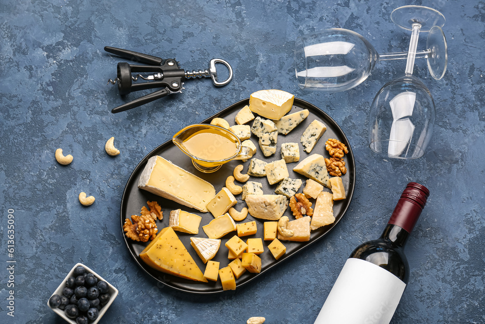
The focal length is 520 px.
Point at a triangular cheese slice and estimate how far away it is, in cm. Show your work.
Location: (171, 256)
Endpoints: (151, 242), (207, 281)
Size in the image = sqrt((207 - 151)^2 + (281 - 242)^2) = 68 px
True size ≈ 8.2 cm
Distance from the camera = focal length * true size / size in the image = 520 * 8.2 / 68 = 62.7 cm
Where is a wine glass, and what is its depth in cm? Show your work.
Location: (408, 93)
Endpoints: (395, 157), (425, 7)
Size in the image = sqrt((425 - 395)^2 + (157 - 7)^2) = 153 px
True size ≈ 18.4 cm
Distance from the camera = focal length * true size / size in the image = 520 * 18.4 / 153 = 62.5 cm
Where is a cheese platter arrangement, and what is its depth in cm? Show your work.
Location: (238, 195)
Endpoints: (131, 253), (345, 137)
Size in the image = sqrt((345 - 131)^2 + (253 - 137)^2) = 243 px
True size ≈ 30.3 cm
Distance from the camera = focal length * true size / size in the image = 520 * 30.3 / 243 = 64.8 cm
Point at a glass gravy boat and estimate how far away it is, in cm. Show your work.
Location: (210, 146)
Endpoints: (172, 138), (252, 155)
Size in the image = sqrt((252 - 172)^2 + (155 - 138)^2) = 82 px
True size ≈ 10.2 cm
Distance from the camera = focal length * true size / size in the image = 520 * 10.2 / 82 = 64.7 cm
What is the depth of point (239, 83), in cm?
70.1
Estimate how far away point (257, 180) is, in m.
0.661
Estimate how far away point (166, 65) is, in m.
0.684
